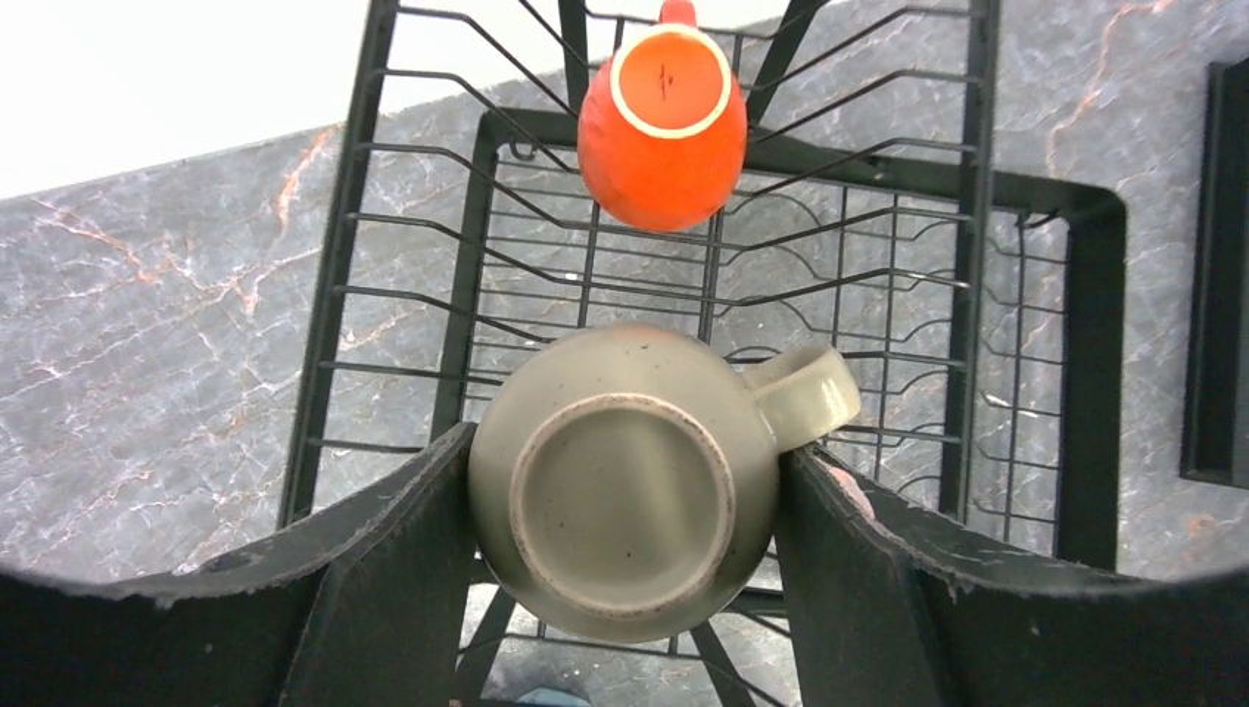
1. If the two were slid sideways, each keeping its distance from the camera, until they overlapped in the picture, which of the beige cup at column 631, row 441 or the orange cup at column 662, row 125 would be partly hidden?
the orange cup
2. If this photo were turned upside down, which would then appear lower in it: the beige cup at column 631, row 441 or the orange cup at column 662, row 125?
the orange cup
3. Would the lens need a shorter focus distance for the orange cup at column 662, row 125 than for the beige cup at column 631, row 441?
no
